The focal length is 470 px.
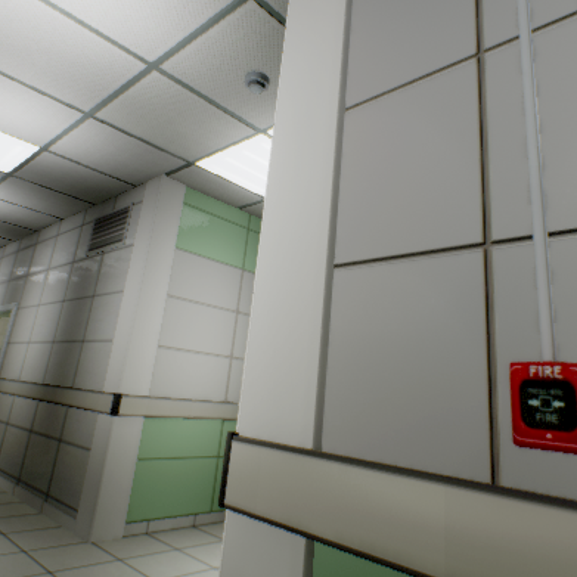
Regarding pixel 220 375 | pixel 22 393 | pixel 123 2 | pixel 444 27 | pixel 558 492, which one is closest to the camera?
pixel 558 492

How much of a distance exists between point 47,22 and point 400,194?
9.01 ft

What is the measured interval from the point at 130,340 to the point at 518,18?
4088mm

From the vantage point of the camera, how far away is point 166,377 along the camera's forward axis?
471 cm

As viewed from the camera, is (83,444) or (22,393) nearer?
(83,444)

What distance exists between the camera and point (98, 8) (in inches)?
103

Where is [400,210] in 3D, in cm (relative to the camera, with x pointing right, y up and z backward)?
(29, 20, -118)

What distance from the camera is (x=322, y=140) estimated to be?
4.59 feet

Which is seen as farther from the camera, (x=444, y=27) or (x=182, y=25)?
(x=182, y=25)

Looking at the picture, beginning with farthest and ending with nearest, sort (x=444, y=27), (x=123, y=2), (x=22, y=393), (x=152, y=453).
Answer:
(x=22, y=393) > (x=152, y=453) > (x=123, y=2) > (x=444, y=27)

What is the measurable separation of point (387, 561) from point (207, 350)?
4233mm

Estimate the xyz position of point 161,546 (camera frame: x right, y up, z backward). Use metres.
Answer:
(-1.03, -2.09, -4.15)

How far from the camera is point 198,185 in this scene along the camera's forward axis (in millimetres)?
4949

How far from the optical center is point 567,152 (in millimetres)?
918

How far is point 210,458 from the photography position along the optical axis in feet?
16.5

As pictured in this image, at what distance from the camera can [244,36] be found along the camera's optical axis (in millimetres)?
2710

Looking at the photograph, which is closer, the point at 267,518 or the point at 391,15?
the point at 267,518

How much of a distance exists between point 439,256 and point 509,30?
0.57 m

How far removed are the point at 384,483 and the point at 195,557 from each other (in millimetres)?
3539

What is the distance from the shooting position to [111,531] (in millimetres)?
4233

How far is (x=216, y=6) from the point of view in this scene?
98.7 inches

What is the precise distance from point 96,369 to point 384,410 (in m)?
4.27

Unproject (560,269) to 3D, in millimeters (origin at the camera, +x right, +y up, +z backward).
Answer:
(521, 40, -890)
